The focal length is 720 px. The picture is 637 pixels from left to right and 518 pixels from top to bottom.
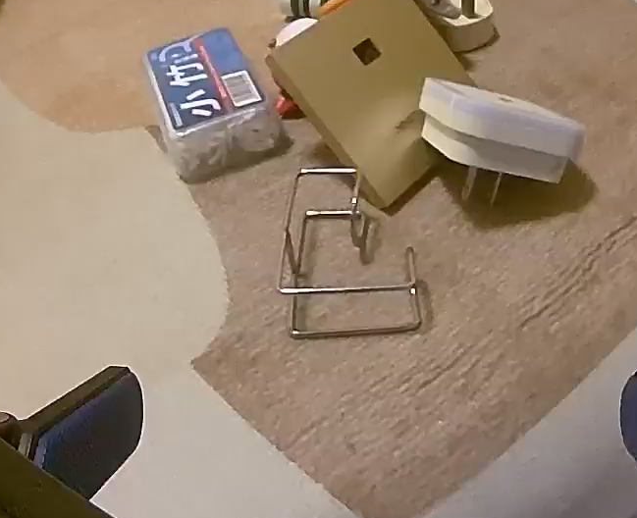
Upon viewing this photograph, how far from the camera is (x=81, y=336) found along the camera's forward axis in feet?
1.011

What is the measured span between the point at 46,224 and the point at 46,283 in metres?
0.039

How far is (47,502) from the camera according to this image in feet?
0.243

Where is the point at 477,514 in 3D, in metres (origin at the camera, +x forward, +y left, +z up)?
(0.248, -0.055, -0.092)

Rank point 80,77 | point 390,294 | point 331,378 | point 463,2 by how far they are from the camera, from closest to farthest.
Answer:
point 331,378 → point 390,294 → point 463,2 → point 80,77

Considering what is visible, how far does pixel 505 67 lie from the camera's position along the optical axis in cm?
39.9

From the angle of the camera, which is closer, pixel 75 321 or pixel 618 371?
pixel 618 371

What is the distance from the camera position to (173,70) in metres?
0.374

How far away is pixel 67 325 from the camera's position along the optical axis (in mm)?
313

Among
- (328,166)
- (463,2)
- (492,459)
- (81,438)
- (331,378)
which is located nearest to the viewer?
(81,438)

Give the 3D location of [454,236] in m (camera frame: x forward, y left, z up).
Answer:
(0.324, -0.061, 0.010)

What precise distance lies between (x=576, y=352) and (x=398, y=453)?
8.3 cm

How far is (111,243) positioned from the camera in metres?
0.341

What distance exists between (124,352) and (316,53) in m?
0.160

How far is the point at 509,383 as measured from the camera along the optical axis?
0.274m

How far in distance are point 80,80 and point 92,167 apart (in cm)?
8.6

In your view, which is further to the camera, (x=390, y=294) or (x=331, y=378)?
(x=390, y=294)

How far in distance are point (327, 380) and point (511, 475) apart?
3.13 inches

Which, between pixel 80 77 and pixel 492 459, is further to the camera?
pixel 80 77

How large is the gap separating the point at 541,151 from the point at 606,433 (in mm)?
119

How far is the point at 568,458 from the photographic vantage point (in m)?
0.259

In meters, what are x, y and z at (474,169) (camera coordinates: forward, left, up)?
(0.326, -0.071, 0.040)

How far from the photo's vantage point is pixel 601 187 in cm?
33.0
